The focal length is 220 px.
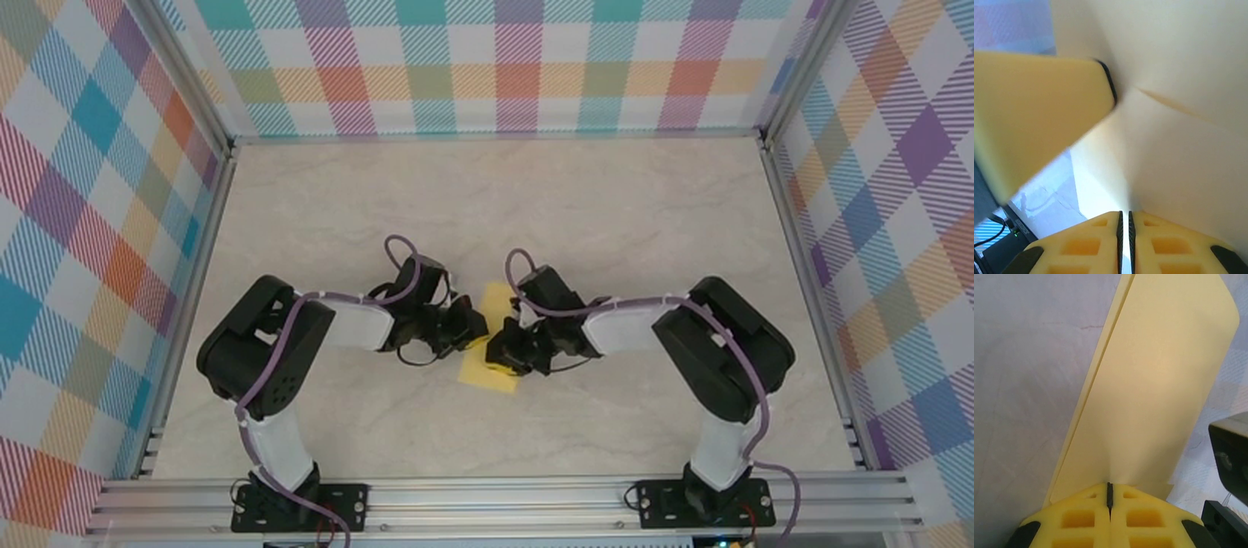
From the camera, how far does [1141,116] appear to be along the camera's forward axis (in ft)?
0.212

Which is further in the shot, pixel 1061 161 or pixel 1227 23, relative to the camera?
pixel 1061 161

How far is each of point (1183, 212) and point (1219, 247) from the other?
1.3 cm

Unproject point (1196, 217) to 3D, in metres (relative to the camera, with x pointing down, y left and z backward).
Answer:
(0.024, -0.026, -0.066)

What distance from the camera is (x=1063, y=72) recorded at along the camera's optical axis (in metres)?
0.055

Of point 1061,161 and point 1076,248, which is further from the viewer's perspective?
point 1061,161

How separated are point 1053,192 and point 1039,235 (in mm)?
183

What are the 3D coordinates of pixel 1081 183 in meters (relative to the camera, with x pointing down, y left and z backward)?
(0.025, 0.016, -0.122)

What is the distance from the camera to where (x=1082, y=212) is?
0.139 m

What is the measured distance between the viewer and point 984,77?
0.045 metres

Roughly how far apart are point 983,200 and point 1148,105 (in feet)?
0.148

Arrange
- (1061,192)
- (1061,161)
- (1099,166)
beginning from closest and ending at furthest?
(1099,166) < (1061,161) < (1061,192)

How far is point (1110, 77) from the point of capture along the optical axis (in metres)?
0.067

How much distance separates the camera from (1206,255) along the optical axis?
0.057 metres

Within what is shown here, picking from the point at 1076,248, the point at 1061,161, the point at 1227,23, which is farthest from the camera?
the point at 1061,161

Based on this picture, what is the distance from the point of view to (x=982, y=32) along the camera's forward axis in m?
0.133

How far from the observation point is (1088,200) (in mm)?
125

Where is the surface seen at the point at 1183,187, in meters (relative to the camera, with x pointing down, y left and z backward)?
(0.015, -0.021, -0.065)

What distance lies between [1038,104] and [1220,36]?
4.0 cm

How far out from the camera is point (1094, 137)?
0.090 metres

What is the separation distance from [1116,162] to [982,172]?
0.048 m
